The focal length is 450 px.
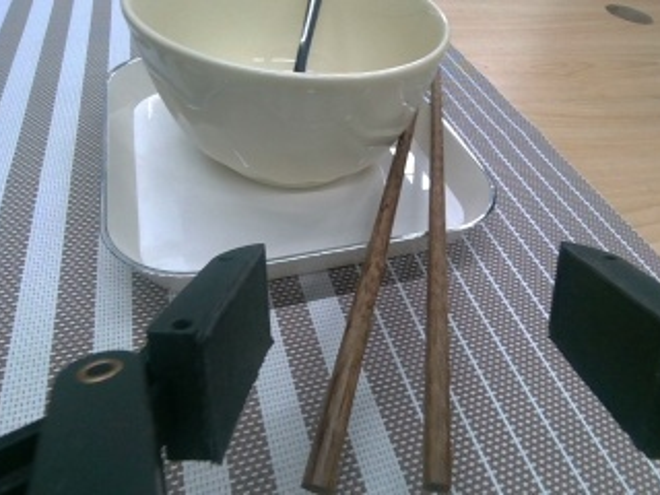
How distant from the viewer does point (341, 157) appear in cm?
17.0

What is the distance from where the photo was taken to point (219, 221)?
0.593 feet

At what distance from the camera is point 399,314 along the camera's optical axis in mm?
161

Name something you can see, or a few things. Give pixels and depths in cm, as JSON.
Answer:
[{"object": "white square plate", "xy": [153, 176], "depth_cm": 19.5}, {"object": "cream bowl", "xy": [279, 93], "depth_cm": 13.7}]

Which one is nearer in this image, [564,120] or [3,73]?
[3,73]

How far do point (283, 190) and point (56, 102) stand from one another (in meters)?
0.13

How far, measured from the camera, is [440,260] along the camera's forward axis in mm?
141

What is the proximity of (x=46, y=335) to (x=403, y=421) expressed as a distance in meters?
0.11

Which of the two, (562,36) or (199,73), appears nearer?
(199,73)

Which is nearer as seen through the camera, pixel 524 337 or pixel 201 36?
pixel 524 337

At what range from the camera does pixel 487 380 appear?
146 millimetres

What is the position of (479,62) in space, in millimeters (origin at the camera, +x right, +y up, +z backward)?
(108, 133, -314)

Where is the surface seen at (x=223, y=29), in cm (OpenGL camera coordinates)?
(-4.8, 10.0, -20.8)

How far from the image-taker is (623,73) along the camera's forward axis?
33.1 cm

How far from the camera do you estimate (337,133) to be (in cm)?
15.5

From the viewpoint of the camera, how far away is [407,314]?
0.528 feet

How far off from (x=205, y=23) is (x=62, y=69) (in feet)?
0.33

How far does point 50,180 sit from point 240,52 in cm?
10.0
